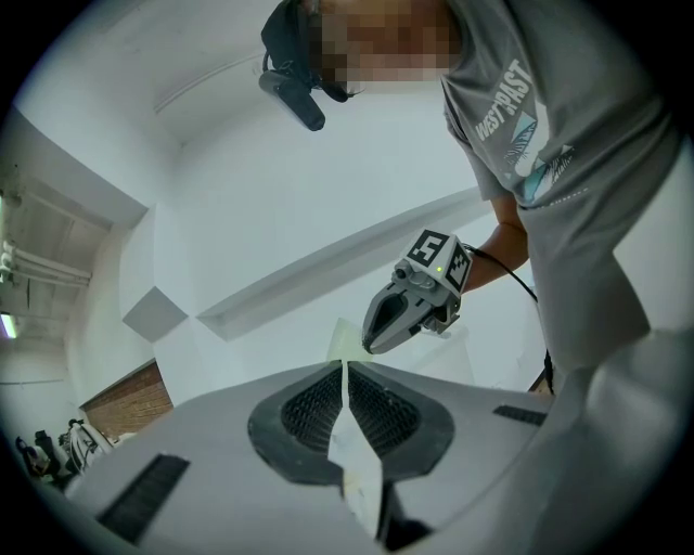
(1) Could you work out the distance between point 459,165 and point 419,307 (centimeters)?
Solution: 92.4 cm
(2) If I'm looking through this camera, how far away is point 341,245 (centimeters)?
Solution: 67.4 cm
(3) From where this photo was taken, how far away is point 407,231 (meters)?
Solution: 0.777 m
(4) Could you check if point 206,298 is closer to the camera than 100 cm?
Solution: yes
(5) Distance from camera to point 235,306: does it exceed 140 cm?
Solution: no
